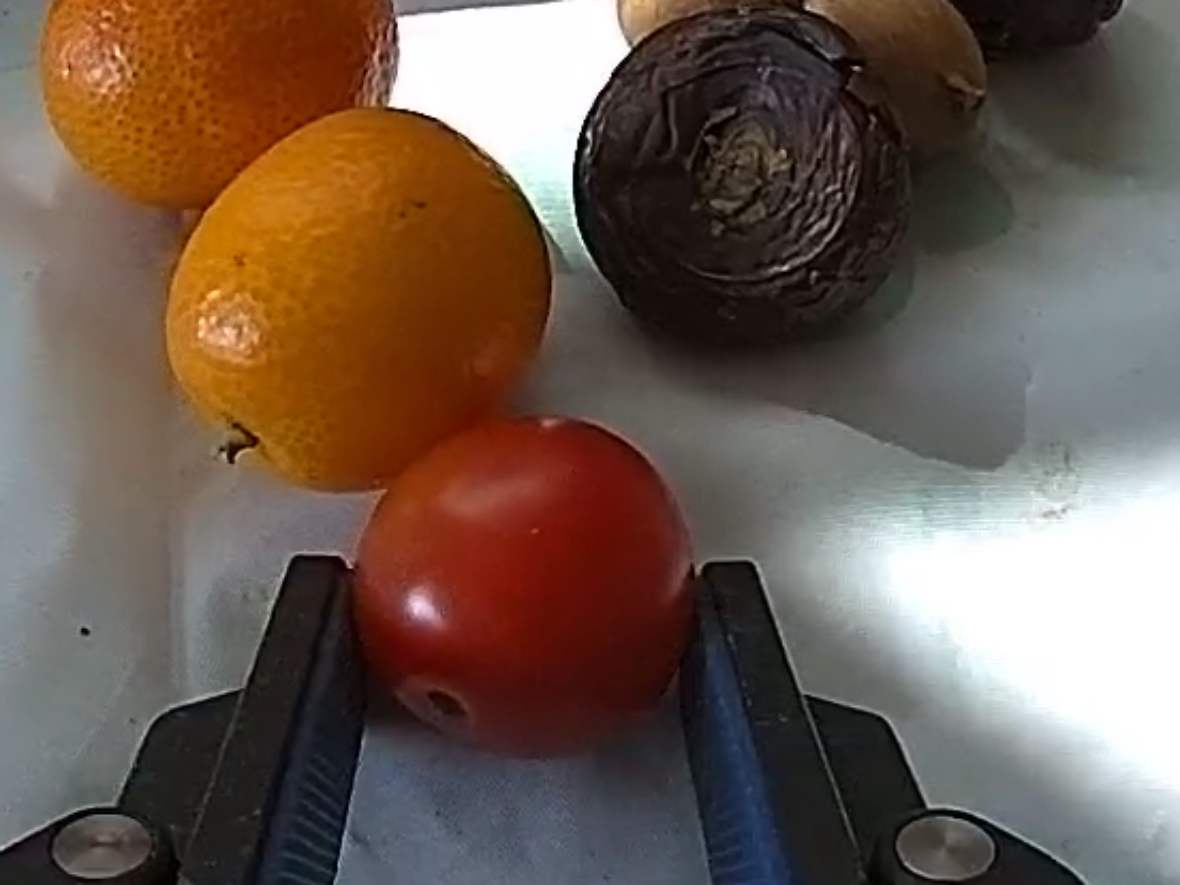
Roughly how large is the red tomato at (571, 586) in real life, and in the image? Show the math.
Physical size ~ 2.9 cm
Endpoints: (355, 586), (691, 586)
Apparent size = 691 - 355 = 336 px
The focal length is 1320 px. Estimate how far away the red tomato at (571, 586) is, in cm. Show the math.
Depth = focal length * physical size / apparent size = 1320 * 2.9 / 336 = 11.4 cm
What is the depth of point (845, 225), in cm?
13.4
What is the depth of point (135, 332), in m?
0.149
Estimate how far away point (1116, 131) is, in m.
0.172
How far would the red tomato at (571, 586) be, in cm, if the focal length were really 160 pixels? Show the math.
Depth = focal length * physical size / apparent size = 160 * 2.9 / 336 = 1.4 cm
